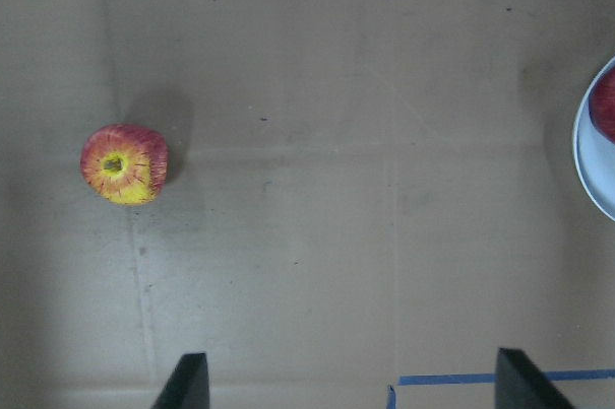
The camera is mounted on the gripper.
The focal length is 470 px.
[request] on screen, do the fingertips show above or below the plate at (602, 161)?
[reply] below
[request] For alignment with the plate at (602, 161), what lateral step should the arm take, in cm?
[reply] 24.7 to the right
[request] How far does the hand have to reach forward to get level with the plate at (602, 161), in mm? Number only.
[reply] 276
